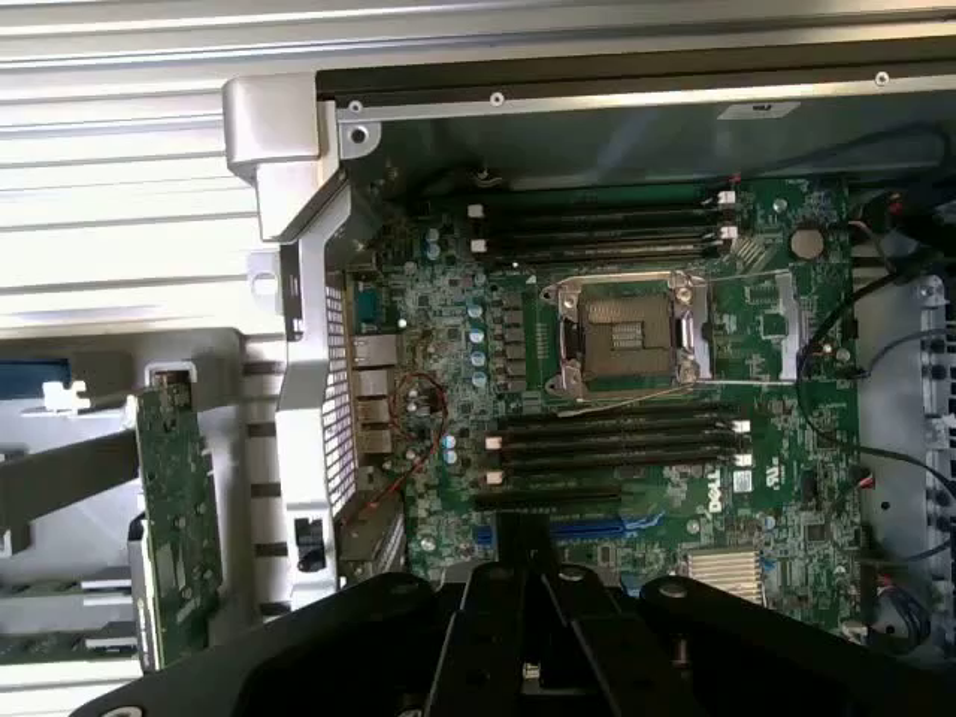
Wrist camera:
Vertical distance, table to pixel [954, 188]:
1.5 inches
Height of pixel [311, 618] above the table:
11.0 inches
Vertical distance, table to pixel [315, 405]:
6.4 inches
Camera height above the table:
14.6 inches
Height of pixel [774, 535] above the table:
0.0 inches
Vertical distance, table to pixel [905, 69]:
6.2 inches
